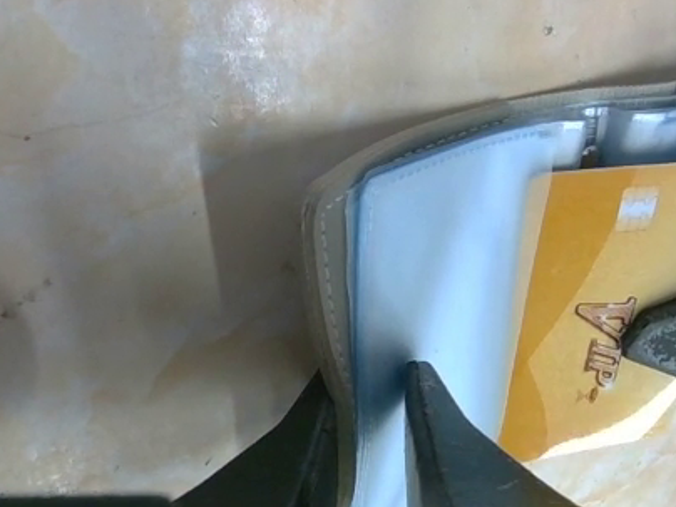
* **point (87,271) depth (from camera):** 115 millimeters.
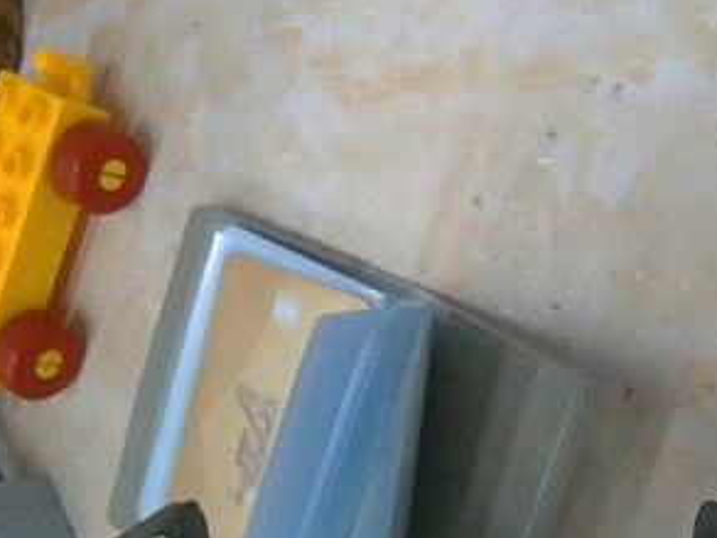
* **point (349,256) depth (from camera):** 300 millimeters.
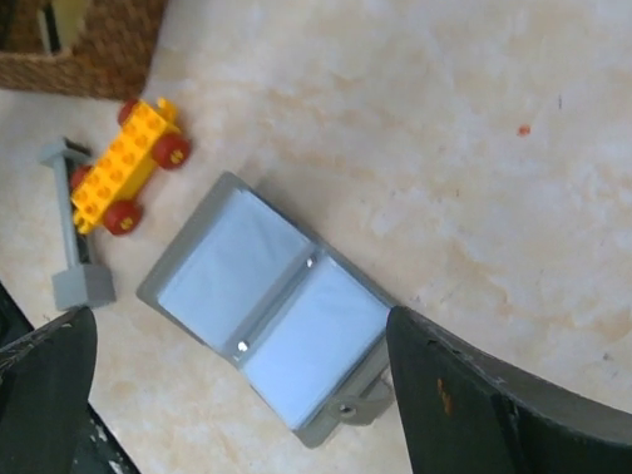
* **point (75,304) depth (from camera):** 381 millimeters.
